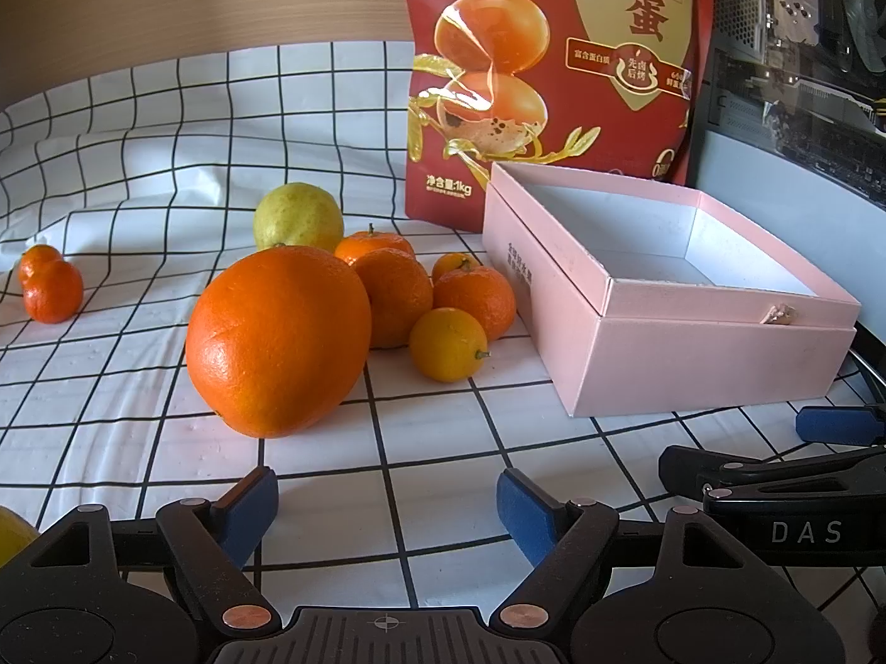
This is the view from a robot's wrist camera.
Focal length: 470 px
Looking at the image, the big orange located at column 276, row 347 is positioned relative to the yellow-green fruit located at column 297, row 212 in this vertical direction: down.
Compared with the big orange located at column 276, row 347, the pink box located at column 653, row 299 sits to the right in the photo.
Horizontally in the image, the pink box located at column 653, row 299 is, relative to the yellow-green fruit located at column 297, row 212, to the right.
